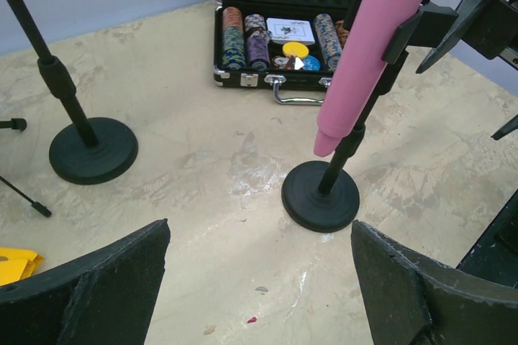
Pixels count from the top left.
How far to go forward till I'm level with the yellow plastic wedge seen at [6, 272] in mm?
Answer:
49 mm.
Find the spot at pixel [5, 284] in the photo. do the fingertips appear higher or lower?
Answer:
Higher.
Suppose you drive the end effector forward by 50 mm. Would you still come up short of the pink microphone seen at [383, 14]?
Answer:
Yes.
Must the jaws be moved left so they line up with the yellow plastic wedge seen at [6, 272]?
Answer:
Yes.
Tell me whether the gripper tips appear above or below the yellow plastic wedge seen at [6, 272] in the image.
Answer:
Above.
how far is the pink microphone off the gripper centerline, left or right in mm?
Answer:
Right by 72 mm.
